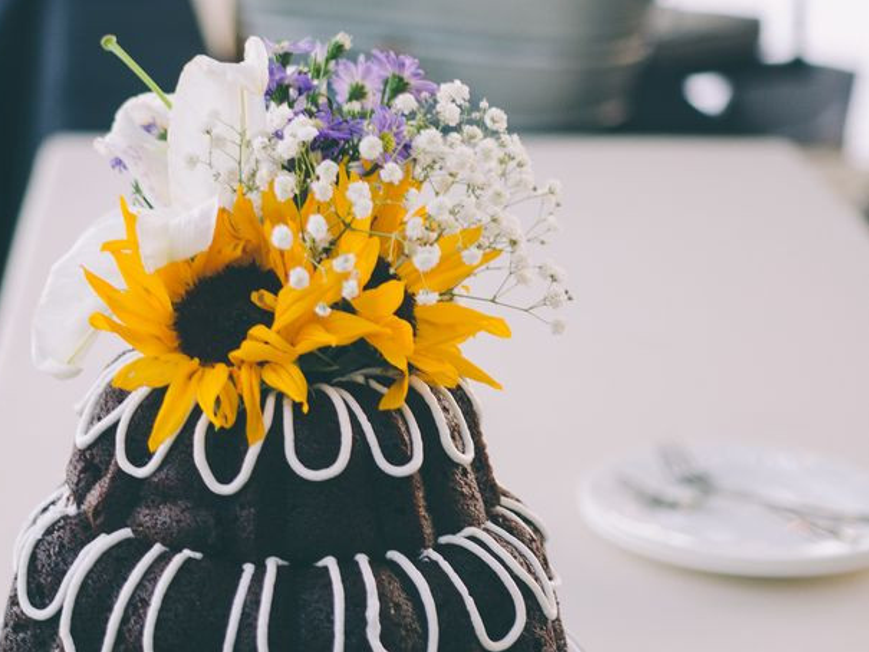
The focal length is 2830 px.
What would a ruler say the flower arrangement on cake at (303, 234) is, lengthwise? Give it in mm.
I'd put the flower arrangement on cake at (303, 234) at 224 mm.
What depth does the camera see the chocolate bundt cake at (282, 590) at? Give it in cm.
About 121 cm from the camera.
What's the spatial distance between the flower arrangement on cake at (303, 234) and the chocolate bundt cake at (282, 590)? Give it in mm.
Estimated: 153 mm.
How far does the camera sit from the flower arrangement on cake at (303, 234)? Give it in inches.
Depth: 48 in.
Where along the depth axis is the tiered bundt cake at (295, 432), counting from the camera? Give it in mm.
About 1226 mm.
